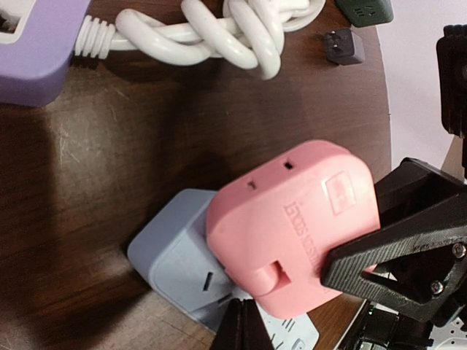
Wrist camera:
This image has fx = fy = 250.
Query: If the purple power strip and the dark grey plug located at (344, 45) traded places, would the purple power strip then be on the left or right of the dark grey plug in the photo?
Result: Right
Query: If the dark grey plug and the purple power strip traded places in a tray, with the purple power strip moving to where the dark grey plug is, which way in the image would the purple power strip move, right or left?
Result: Right
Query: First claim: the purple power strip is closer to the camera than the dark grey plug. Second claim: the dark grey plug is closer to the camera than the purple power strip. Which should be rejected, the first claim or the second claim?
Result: The second claim
